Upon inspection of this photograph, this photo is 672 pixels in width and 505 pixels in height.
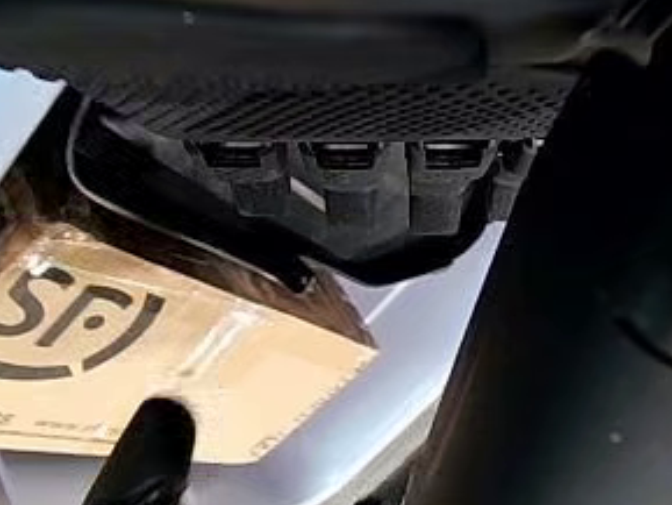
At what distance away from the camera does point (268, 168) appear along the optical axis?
0.418ft

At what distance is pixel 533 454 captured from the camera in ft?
0.208

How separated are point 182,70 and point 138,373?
308 mm

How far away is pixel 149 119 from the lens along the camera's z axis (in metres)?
0.095

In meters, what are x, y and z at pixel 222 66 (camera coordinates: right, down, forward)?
(-0.010, -0.016, 0.063)

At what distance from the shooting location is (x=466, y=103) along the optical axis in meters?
0.083

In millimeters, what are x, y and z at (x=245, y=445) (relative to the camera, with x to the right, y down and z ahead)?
(-59, 125, 457)

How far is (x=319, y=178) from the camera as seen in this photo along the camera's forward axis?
0.130 metres

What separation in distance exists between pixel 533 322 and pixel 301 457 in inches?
19.62

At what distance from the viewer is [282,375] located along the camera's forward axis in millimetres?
417

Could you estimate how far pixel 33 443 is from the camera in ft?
1.151

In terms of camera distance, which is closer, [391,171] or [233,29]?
[233,29]

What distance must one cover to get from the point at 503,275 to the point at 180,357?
1.017ft

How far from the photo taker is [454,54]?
2.41 inches

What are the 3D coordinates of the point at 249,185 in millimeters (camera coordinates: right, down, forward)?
(-16, -13, 134)

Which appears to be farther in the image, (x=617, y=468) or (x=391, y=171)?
(x=391, y=171)

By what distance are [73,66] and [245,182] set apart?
0.065 metres

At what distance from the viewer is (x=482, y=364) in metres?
0.070
